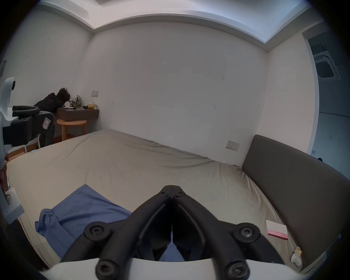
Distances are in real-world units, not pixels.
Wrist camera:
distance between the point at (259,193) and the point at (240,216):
0.463 m
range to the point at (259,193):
0.726 m
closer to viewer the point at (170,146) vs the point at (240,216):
The point at (240,216)
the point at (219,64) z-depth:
1.084 m
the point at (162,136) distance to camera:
1.369 m
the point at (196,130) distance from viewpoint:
1.303 m
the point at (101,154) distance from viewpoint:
0.742 m
